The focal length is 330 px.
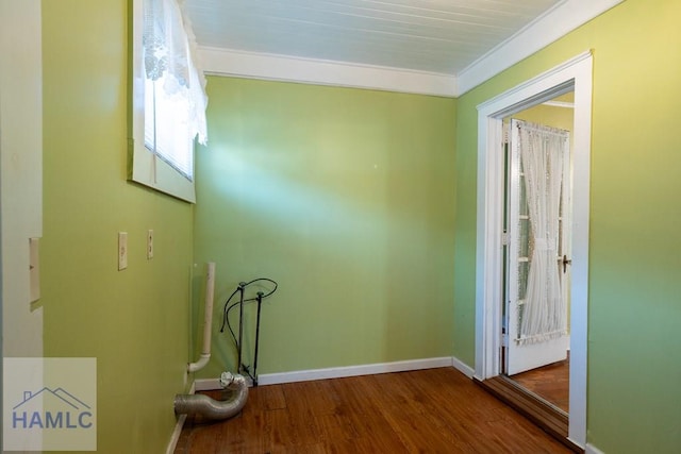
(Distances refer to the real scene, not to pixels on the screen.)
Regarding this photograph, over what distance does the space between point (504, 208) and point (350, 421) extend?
6.48 ft

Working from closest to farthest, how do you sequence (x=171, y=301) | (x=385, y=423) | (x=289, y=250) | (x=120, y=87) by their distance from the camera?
(x=120, y=87), (x=171, y=301), (x=385, y=423), (x=289, y=250)

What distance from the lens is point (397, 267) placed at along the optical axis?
9.42ft

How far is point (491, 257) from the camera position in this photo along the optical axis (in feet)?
8.65

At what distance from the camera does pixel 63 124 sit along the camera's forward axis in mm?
730

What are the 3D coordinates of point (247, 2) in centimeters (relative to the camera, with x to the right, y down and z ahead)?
(-55, -132, 196)

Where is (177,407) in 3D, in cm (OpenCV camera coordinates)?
(-94, 104, 192)

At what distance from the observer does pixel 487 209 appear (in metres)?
2.63

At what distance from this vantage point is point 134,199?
1.19 metres

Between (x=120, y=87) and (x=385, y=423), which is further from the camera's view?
(x=385, y=423)

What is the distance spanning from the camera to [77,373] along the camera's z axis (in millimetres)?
796

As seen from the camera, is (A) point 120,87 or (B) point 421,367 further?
(B) point 421,367

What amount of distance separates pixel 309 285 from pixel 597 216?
1940 mm

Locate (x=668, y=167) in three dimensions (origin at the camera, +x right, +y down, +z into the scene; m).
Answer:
(1.45, -0.26, 1.47)

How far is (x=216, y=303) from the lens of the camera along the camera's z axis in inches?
101

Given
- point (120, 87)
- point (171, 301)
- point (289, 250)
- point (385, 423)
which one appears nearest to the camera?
point (120, 87)

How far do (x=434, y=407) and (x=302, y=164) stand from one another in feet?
6.68

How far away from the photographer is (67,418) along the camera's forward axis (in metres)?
0.75

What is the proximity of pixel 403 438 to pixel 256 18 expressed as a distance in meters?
2.75

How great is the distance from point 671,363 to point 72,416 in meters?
2.18

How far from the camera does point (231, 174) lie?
2551 millimetres

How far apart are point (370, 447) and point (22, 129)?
209 cm

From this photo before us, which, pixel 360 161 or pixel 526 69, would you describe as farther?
pixel 360 161
